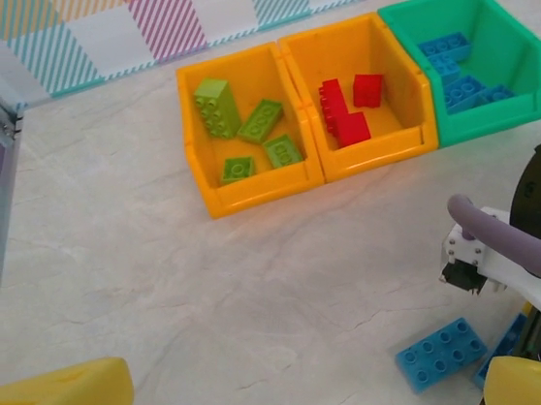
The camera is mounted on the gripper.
Query: quick depth q: does the lime brick at pixel <266, 115> need to go farther from the cam or closer to the cam to get to the blue brick at pixel <444, 353>?
A. closer
B. farther
Result: A
Query: When the blue brick at pixel <444, 353> is moved to the lime brick at pixel <266, 115>, is the motion up or down in the image?
A. down
B. up
Result: B
Query: Imagine someone sliding the lime brick at pixel <266, 115> over to the blue brick at pixel <444, 353>. Right or left, in the image?
A. right
B. left
Result: A
